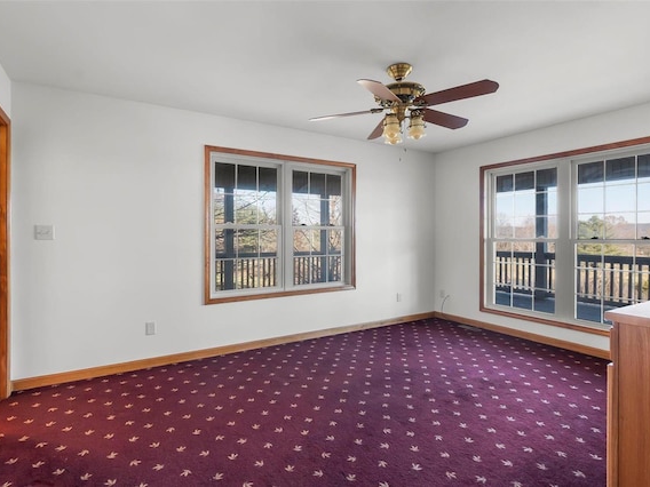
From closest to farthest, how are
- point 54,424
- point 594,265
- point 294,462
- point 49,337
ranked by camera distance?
point 294,462 → point 54,424 → point 49,337 → point 594,265

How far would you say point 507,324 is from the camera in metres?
5.14

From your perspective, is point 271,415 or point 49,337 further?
point 49,337

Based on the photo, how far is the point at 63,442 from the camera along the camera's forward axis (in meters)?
2.36

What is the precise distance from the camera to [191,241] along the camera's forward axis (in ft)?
13.2

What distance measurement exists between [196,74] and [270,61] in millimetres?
685

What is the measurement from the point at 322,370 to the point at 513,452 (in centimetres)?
179

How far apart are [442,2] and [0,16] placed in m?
2.64

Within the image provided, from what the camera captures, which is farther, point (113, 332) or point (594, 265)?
point (594, 265)

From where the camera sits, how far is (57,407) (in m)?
2.85

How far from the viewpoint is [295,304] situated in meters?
4.75

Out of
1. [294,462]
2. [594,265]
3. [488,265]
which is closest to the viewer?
[294,462]

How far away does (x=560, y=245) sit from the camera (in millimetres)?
4688

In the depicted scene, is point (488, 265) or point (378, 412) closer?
point (378, 412)

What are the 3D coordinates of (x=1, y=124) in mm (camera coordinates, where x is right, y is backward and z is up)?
(-2565, -2966, 949)

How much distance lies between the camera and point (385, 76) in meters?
3.14

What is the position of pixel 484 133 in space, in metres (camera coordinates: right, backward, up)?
(2.03, -4.91, 1.41)

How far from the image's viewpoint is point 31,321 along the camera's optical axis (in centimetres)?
323

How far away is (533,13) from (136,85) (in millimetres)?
3058

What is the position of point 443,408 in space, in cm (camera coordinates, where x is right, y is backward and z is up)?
(89, -290, -125)

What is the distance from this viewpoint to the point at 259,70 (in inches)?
120

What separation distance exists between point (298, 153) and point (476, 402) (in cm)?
332

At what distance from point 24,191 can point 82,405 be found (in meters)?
1.86
